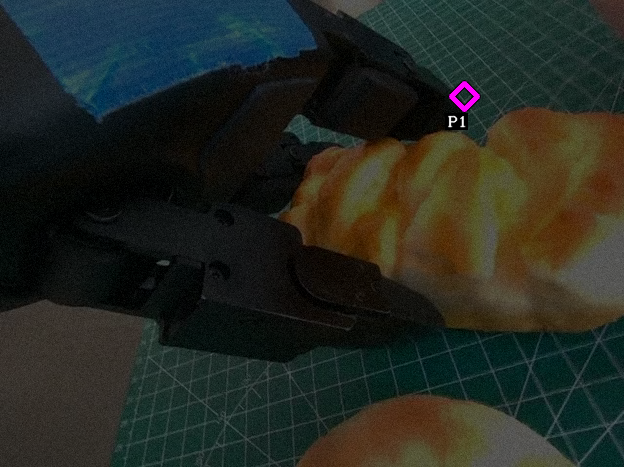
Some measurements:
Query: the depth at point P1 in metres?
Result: 0.188 meters.
